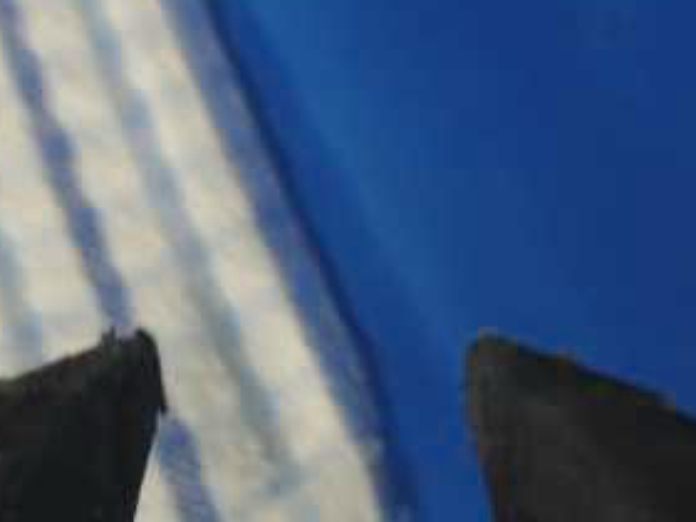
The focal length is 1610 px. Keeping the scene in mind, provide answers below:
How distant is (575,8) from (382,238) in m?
0.053

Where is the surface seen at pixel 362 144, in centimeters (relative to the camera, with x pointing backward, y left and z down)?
(-26.7, -0.2, -1.9)

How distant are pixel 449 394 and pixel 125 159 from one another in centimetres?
6.6

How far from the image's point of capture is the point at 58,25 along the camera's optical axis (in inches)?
10.79

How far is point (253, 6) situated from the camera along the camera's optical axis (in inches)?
11.00

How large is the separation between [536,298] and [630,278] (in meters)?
0.015

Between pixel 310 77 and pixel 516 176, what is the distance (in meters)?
0.039

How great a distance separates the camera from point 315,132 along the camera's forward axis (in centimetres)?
26.8

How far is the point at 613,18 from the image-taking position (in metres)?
0.275

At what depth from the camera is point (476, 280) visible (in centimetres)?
25.8

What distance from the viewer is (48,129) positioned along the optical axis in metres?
0.266

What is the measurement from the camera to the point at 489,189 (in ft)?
0.862

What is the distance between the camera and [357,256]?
0.853 ft

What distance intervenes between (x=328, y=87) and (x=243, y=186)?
0.022 m

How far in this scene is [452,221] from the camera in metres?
0.261

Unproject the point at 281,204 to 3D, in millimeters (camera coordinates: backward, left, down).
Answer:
(-267, 11, -9)

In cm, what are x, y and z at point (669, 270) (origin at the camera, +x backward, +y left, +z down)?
(-25.8, -5.1, 0.2)

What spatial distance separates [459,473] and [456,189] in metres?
0.047
